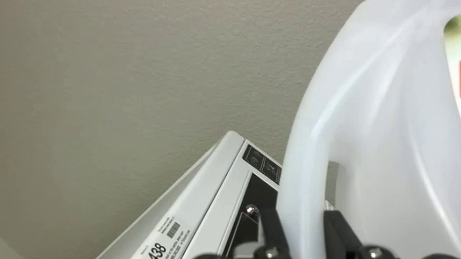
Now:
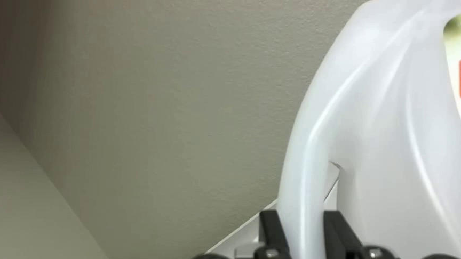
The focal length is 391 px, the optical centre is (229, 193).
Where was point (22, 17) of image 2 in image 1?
out of view
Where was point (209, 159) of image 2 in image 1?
[113, 136]
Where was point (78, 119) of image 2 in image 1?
out of view
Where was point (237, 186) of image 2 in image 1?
[146, 161]
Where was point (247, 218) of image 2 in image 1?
[161, 192]
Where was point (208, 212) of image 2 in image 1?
[120, 191]
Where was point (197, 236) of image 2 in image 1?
[112, 217]
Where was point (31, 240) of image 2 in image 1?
out of view
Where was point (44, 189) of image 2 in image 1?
out of view
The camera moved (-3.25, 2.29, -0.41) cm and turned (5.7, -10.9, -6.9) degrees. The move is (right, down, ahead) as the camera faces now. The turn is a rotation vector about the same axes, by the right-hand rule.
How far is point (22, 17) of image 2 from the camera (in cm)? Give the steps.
Same point in image 1: out of view, so can't triangulate
Depth by eye ≈ 115.9 cm
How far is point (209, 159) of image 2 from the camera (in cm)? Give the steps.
Same point in image 1: (113, 136)
Lens distortion: small
With the camera's turn undone = (113, 136) rotated by (-5.7, 10.9, 6.9) degrees = (196, 168)
Disparity in x = 196 − 209 = -13 px
Pixels from centre = 196 − 229 = -33 px
Depth = (focal length × move right − pixels from centre × move ahead) ÷ disparity = (391 × (-3.25) − (-33) × (-0.41)) ÷ (-13) = (-1270.75 − 13.53) ÷ (-13) = -1284.28 ÷ (-13) = 98.8 cm
